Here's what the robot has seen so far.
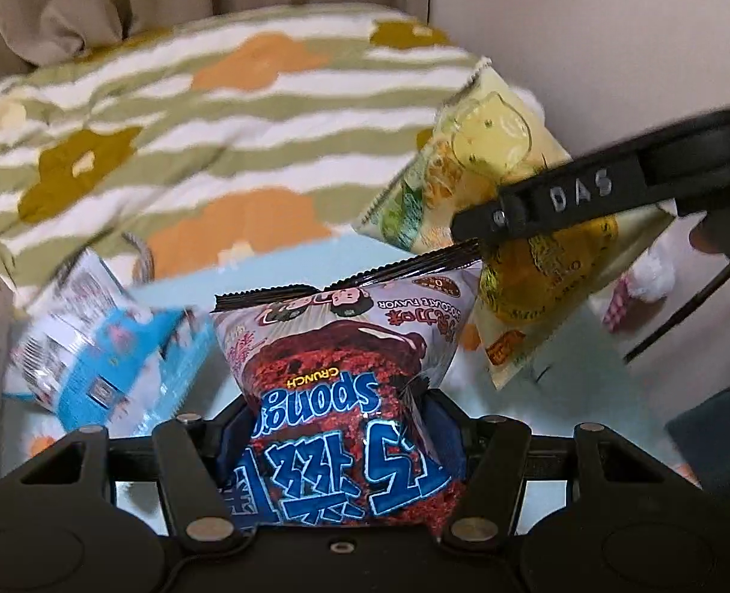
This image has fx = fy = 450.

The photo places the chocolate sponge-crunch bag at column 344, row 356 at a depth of 12.1 centimetres.
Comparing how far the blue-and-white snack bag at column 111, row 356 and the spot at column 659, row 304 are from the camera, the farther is the spot at column 659, row 304.
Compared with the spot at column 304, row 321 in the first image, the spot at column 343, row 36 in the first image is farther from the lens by 76.3 centimetres.
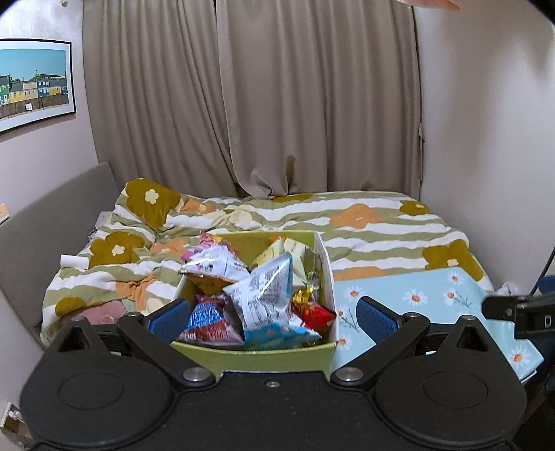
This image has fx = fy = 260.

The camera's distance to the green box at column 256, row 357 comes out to 30.4 centimetres.
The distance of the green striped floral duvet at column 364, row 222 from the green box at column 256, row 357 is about 102.0 centimetres.
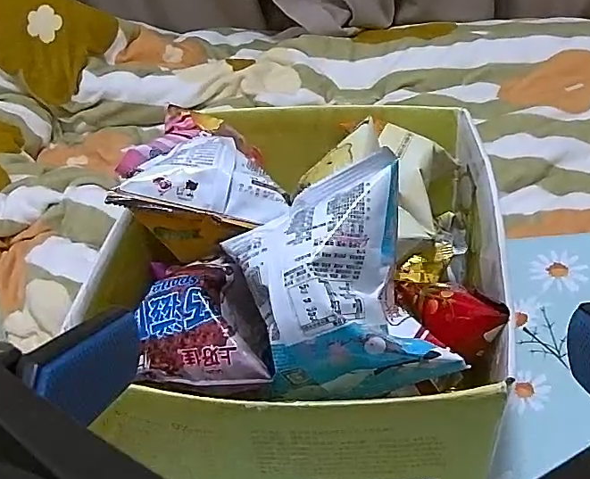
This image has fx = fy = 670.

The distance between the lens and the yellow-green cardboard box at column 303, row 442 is 34.0 centimetres.
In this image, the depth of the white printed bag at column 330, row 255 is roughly 31.2 centimetres.
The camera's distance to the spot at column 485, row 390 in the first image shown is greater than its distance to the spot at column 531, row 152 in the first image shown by 8.4 centimetres.
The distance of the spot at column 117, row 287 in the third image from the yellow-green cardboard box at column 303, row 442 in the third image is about 16.8 centimetres.
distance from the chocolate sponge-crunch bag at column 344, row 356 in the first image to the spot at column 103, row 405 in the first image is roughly 14.4 centimetres
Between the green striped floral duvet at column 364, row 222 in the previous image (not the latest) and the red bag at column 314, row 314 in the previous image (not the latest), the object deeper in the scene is the green striped floral duvet.
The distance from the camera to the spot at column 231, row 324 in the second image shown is 32.0 centimetres.
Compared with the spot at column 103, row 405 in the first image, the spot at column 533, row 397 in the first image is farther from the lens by 7.4 centimetres.
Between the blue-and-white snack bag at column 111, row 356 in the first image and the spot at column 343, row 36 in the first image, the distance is 94.2 centimetres.
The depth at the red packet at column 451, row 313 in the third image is 36.2 centimetres.
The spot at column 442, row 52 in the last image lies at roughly 129.2 centimetres from the camera.
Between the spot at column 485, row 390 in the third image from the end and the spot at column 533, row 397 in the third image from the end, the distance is 3.2 centimetres.
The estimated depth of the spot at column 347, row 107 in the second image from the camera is 139.1 centimetres.
